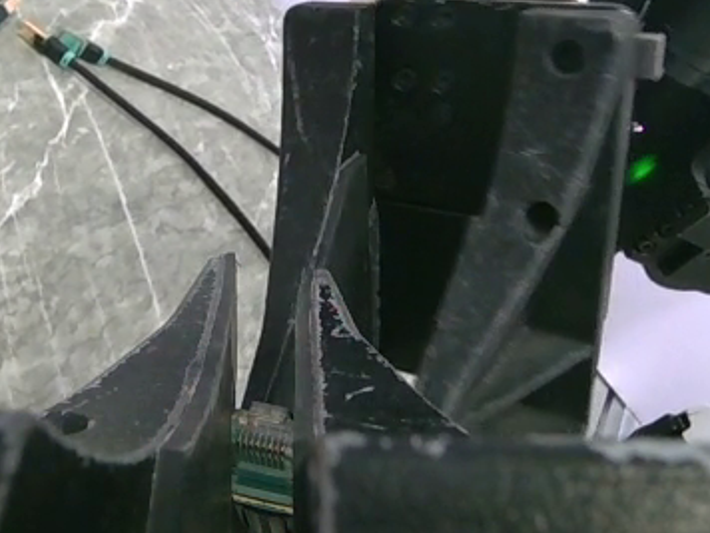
Estimate how far point [24, 216] lies from point [625, 286] in the physical scene. In cm, please.
62.4
Estimate how far point [549, 236] lies from point [605, 146] in the physical scene. In cm, please.
2.4
Estimate how far point [459, 148] lies from point [699, 222] in the physical scene. In cm, please.
11.9
